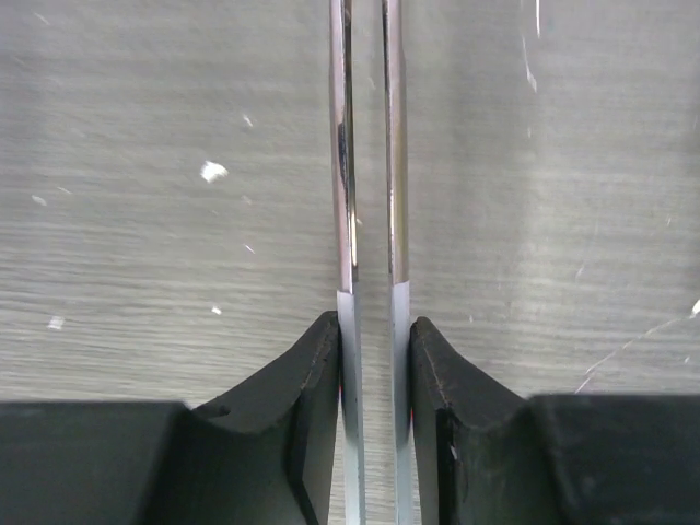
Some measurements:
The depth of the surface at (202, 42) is 8.2 in.
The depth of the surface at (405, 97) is 7.9 in.
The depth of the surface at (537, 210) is 7.9 in.
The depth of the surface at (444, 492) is 2.7 in.
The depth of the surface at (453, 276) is 8.2 in.
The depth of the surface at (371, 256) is 8.3 in.
